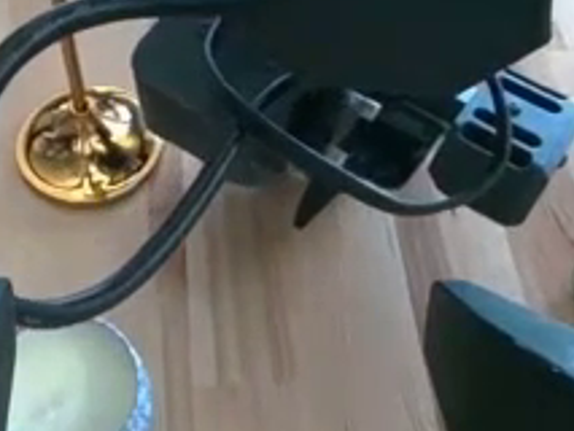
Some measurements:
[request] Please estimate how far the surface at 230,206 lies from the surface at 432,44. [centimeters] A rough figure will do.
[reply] 20
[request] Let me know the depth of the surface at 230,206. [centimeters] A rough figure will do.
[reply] 38
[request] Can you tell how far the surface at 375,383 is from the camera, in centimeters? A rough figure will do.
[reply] 34
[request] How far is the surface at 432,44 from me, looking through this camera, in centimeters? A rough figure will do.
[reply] 19
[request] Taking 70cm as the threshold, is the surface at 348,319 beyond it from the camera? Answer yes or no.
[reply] no
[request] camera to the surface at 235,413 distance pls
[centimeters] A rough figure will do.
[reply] 33
